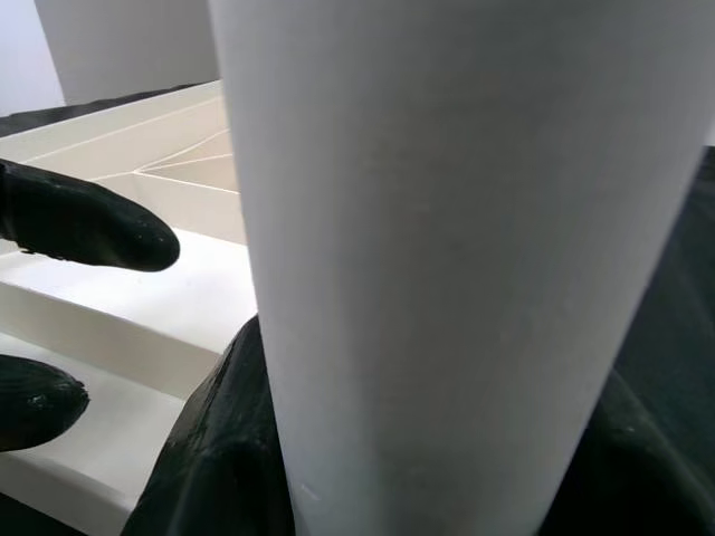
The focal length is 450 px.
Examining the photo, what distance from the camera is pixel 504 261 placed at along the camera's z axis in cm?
4.9

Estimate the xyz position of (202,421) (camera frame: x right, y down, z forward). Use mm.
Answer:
(-21, 21, 60)

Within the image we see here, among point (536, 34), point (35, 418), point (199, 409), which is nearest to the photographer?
point (536, 34)

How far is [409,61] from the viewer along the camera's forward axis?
0.139ft

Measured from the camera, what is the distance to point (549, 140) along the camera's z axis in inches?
1.73

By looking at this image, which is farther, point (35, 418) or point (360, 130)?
point (35, 418)

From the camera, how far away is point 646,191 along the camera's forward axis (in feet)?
0.160

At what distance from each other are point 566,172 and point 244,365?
50 mm

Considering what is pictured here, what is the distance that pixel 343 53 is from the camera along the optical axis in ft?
0.143

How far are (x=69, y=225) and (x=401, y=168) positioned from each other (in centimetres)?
13.0

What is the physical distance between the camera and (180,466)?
56 mm

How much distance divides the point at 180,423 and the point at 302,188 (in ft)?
0.122

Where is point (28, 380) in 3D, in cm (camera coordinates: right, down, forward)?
(-8.6, 3.1, 11.7)

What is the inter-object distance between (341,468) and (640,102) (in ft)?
0.170

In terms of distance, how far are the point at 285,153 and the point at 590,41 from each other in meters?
0.032

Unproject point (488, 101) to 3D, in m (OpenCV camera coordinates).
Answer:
(0.013, -0.015, 0.043)

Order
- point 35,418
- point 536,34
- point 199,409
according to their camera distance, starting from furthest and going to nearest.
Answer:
point 35,418, point 199,409, point 536,34

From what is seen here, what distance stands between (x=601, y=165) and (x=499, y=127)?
0.47 inches

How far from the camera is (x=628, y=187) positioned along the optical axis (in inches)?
1.88

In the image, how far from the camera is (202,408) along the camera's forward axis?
6.2cm

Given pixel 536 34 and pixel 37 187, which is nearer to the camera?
pixel 536 34

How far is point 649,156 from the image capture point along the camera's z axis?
47mm

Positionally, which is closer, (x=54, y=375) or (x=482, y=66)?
(x=482, y=66)
